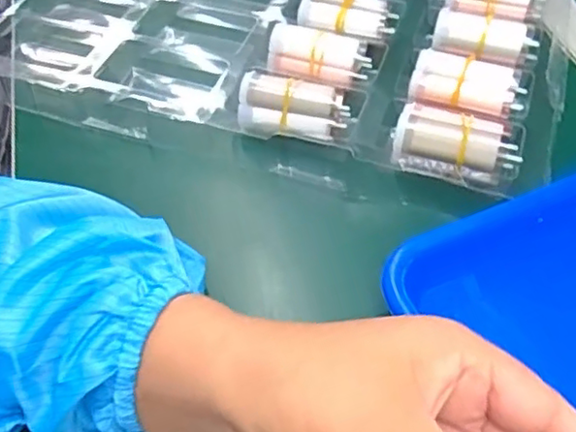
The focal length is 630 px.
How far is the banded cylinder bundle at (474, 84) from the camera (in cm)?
40.5
